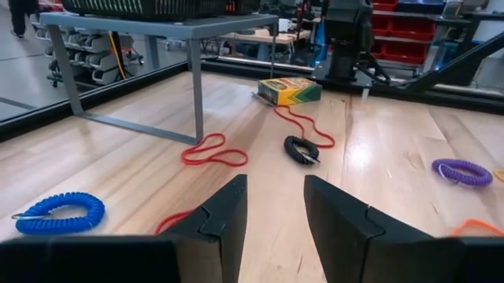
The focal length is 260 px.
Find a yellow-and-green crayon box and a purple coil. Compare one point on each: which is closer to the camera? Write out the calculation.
Yellow-and-green crayon box: at (284, 90), depth ≈ 44.1 cm
Purple coil: at (445, 166), depth ≈ 28.5 cm
Comparison: 28.5 < 44.1
Closer to the camera: purple coil
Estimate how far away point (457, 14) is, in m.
3.054
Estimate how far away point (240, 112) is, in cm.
41.9
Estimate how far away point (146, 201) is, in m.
0.229
